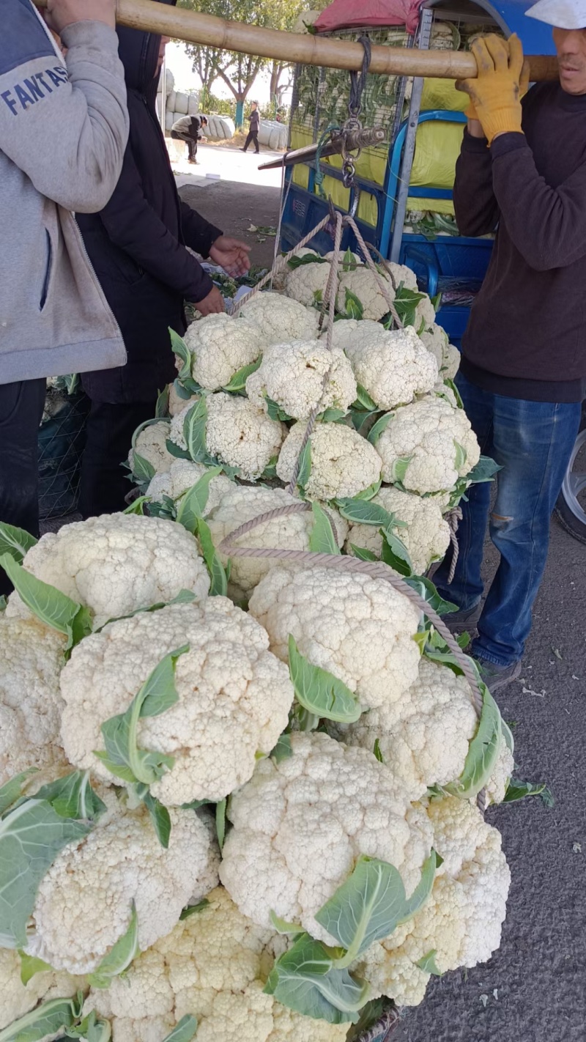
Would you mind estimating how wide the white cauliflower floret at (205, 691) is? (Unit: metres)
0.207 m.
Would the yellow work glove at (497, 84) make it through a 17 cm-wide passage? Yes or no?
Yes.
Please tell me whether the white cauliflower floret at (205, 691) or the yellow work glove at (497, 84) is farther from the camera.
The yellow work glove.
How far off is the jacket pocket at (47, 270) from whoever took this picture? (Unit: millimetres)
1300 mm.
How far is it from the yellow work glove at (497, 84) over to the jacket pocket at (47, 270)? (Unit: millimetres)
803 mm.
